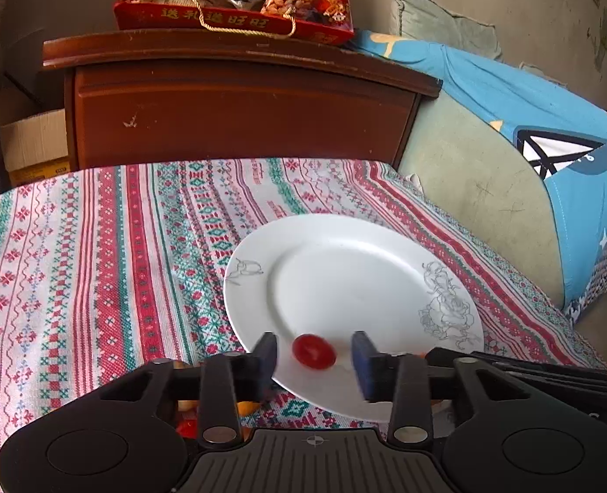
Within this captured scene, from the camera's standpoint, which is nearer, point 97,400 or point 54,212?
point 97,400

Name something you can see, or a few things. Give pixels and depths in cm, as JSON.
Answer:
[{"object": "blue-covered cushion", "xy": [555, 134], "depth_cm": 26.8}, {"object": "cherry tomato", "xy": [314, 351], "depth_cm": 18.5}, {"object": "patterned tablecloth", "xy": [96, 257], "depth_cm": 22.7}, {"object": "dark wooden cabinet", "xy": [237, 108], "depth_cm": 33.0}, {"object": "white plate", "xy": [346, 239], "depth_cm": 30.2}]

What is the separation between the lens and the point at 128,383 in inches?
3.02

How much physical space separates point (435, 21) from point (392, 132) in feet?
1.30

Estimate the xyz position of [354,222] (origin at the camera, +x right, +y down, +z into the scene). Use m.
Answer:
(0.049, -0.024, 0.316)

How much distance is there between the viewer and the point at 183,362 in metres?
0.17

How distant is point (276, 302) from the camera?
0.23 metres

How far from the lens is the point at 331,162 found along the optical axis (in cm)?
41.8

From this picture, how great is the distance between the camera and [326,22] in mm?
461

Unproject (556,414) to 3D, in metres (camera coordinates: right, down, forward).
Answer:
(0.059, 0.039, 0.052)

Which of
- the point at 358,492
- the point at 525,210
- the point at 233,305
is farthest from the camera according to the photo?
the point at 525,210

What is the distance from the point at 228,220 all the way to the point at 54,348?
0.608 ft

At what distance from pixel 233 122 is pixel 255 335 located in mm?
247

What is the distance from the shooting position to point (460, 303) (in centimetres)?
25.4

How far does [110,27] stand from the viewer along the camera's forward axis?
48.0 cm

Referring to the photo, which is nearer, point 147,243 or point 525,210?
point 147,243

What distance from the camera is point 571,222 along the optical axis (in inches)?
10.42

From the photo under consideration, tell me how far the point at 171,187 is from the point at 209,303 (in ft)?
0.53
